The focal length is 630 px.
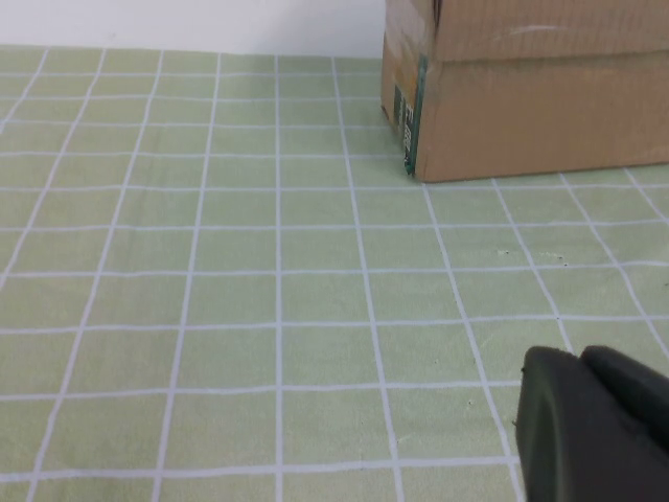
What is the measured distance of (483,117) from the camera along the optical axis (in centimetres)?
39.2

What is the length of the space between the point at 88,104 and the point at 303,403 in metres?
0.323

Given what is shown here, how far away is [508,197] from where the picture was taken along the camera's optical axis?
41.4 cm

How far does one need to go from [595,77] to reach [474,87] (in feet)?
0.248

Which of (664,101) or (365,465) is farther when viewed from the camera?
(664,101)

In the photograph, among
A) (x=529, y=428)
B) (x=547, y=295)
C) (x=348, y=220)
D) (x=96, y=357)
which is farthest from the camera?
(x=348, y=220)

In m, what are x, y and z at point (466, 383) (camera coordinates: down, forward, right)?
(0.056, 0.300, 0.064)

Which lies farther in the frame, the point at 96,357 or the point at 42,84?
the point at 42,84

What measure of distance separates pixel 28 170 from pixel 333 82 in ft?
0.810

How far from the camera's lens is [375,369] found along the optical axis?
0.304m

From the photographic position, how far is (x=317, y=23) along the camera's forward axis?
543 mm

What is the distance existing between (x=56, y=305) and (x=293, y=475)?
0.516ft

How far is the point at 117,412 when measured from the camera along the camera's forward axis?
0.282m

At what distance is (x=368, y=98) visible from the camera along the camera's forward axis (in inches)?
20.12

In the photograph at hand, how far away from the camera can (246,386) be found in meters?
0.295

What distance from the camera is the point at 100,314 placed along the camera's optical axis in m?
0.326

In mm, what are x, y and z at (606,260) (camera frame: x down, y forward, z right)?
(-2, 369, 159)

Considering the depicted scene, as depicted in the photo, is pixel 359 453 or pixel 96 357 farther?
pixel 96 357

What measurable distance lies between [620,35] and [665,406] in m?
0.343

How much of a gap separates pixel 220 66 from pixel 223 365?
32.8cm

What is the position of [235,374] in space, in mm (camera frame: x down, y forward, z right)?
(52, 300, -45)

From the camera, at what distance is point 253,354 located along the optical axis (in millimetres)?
309

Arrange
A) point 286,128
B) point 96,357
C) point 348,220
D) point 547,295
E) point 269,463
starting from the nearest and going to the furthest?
point 269,463 → point 96,357 → point 547,295 → point 348,220 → point 286,128
